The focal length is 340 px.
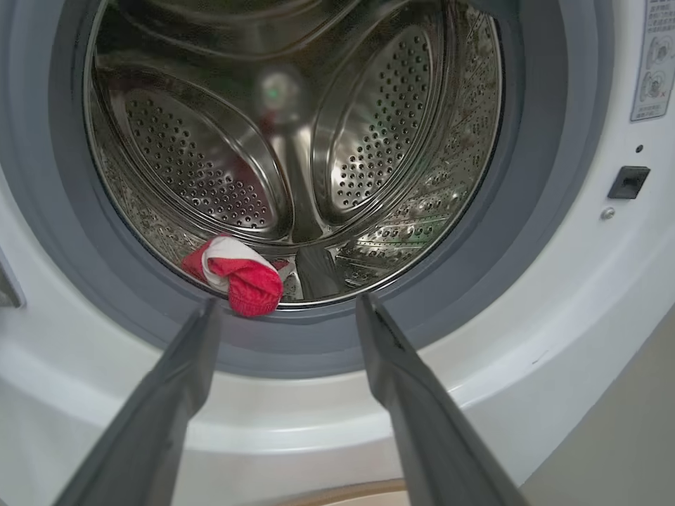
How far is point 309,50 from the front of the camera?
1.504 ft

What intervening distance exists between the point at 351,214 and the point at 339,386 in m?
0.352

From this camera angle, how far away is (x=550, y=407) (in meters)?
0.343

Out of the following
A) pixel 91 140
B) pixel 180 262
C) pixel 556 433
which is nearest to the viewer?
pixel 91 140

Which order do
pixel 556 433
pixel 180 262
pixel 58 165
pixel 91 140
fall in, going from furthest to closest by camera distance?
pixel 556 433, pixel 180 262, pixel 91 140, pixel 58 165

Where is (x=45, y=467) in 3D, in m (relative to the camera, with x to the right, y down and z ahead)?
(-0.243, 0.179, 0.245)

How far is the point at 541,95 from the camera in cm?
21.4

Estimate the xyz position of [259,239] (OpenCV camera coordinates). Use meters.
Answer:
(-0.134, -0.023, 0.578)

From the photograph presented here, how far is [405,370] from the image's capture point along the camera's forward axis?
0.078 m

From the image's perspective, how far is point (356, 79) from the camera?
0.495 m

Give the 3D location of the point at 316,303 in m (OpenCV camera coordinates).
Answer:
(-0.020, 0.049, 0.330)

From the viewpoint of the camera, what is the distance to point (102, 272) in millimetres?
189

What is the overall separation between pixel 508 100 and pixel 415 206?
0.295 metres

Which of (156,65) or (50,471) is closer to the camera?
(50,471)

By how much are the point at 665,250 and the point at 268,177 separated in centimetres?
45.1

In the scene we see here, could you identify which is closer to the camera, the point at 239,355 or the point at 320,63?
the point at 239,355

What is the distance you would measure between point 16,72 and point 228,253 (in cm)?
17.4

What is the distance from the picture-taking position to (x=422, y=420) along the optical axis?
68mm

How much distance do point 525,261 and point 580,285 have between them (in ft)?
0.205

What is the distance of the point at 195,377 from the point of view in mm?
76

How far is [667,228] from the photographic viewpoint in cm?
24.6

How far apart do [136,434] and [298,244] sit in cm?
54.2

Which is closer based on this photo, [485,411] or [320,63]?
[485,411]
